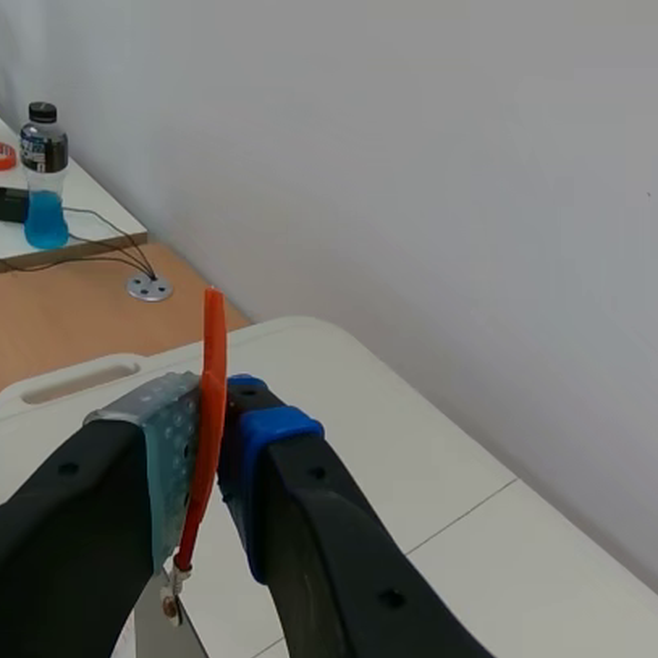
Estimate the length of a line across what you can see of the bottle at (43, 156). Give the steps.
True size ≈ 22.8 cm
Edges: (43, 102), (43, 248)
Size in the image = 248 - 102 = 146 px
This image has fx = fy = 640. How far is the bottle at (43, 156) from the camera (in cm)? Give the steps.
Distance = focal length · true size / size in the image = 640 · 22.8 / 146 = 99.9 cm
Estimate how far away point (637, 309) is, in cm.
57.2
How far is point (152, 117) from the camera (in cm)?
104.8
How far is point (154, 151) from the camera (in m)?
1.078
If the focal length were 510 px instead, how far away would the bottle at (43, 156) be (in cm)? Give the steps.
Distance = focal length · true size / size in the image = 510 · 22.8 / 146 = 79.6 cm
